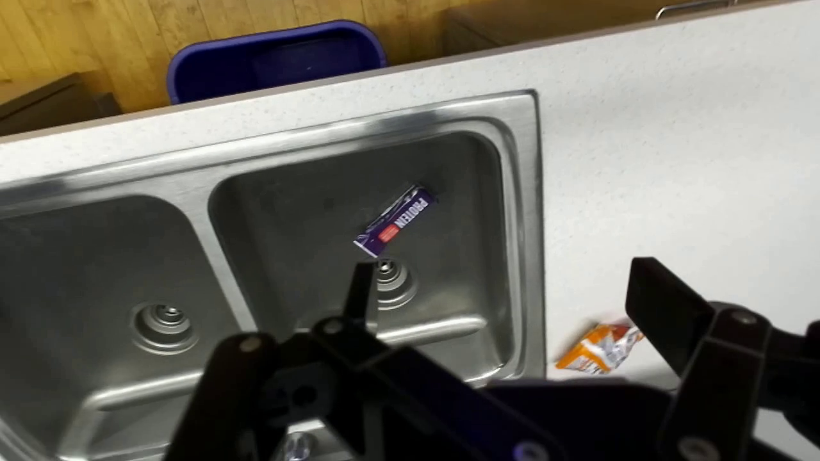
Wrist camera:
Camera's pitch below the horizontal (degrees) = 58
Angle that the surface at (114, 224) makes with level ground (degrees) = 1
